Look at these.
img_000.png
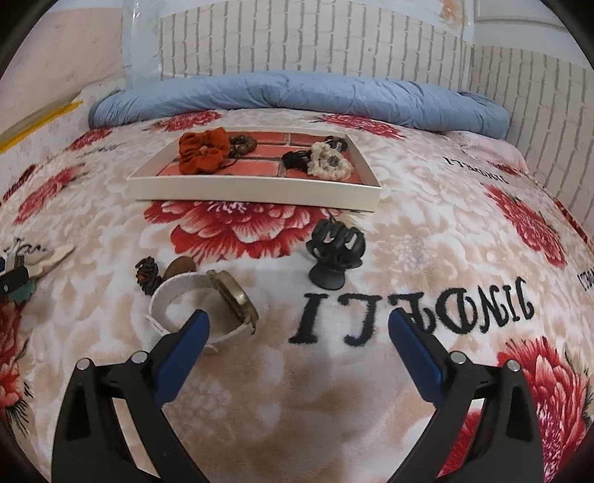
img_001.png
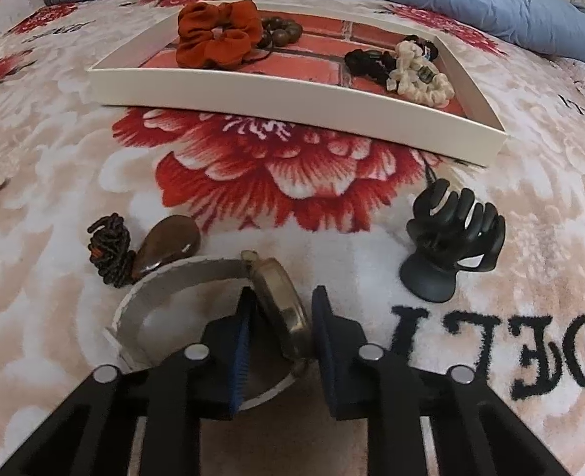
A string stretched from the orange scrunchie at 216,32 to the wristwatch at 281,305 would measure 26 cm.
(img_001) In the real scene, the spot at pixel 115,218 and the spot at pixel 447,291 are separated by 16 cm, point to point.
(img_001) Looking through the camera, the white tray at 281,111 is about 19 cm away.
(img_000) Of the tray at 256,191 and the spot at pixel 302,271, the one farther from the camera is the tray at 256,191.
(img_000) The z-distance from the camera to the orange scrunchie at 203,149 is 30 cm.
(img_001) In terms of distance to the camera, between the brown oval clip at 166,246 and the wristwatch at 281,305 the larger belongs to the brown oval clip.
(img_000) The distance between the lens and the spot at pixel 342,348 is 14 cm.
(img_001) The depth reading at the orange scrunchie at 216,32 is 23 cm.
